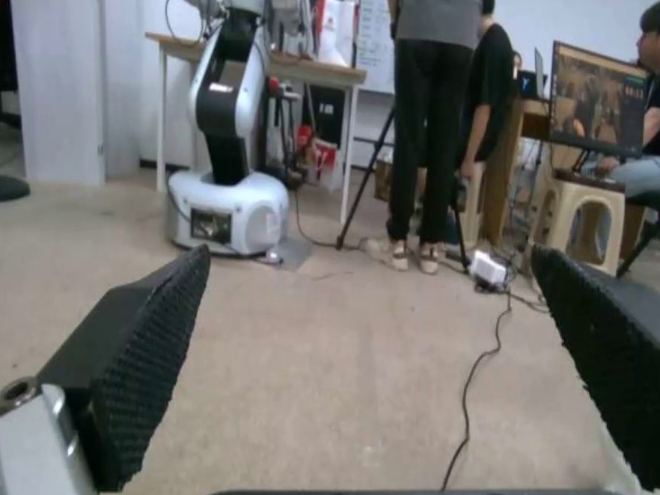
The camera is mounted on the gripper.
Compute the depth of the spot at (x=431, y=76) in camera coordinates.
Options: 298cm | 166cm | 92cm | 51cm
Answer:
166cm
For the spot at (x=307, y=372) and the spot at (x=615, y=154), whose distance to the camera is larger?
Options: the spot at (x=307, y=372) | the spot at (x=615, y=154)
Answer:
the spot at (x=615, y=154)
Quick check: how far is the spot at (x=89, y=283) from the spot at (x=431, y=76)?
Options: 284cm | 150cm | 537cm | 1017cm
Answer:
150cm
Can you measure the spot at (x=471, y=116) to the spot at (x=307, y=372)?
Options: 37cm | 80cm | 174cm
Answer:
174cm
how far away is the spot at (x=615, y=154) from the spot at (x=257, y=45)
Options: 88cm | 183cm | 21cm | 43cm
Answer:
183cm
